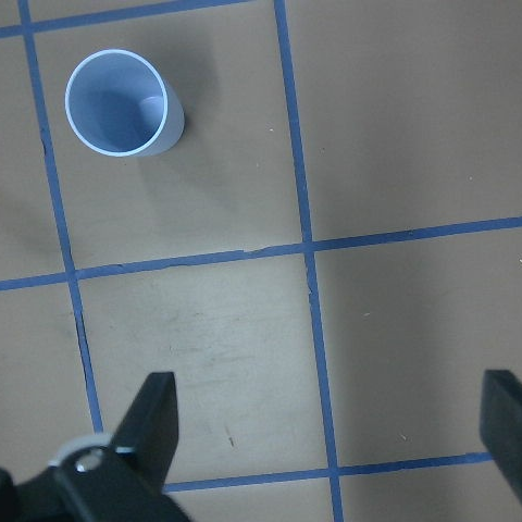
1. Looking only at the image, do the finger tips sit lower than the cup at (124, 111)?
yes
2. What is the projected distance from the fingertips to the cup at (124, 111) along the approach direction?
340 millimetres
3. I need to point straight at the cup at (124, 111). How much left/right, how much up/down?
left: 175 millimetres and up: 108 millimetres
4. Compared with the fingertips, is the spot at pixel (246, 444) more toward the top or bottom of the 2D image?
bottom
